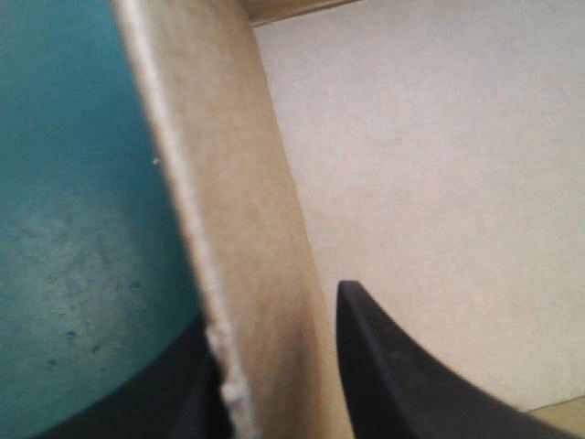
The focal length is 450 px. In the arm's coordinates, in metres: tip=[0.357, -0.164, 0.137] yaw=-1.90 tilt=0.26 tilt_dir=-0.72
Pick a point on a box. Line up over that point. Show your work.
Box: at (390, 145)
Going straight down, the gripper lands at: (278, 263)
Error right in the image ~ 0.042 m
Error up in the image ~ 0.043 m
Image right, in the arm's axes = (cos(yaw), sin(yaw)) = (cos(-1.90), sin(-1.90)) = (-0.323, -0.946)
Image up, in the arm's axes = (-sin(yaw), cos(yaw)) = (0.946, -0.323)
Move = error right * image right + error up * image up = 0.042 * (-0.323, -0.946) + 0.043 * (0.946, -0.323) = (0.027, -0.054) m
Goal = tip + move = (0.357, -0.164) + (0.027, -0.054) = (0.384, -0.218) m
Length of the move = sqrt(0.027**2 + (-0.054)**2) = 0.060 m
Lined up before moving (within 0.02 m)? 0.060 >= 0.02, so no
